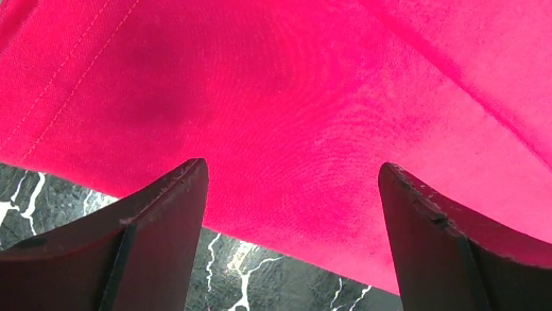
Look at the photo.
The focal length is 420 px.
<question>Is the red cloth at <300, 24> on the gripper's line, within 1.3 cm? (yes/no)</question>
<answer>no</answer>
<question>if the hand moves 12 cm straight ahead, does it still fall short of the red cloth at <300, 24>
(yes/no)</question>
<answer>no</answer>
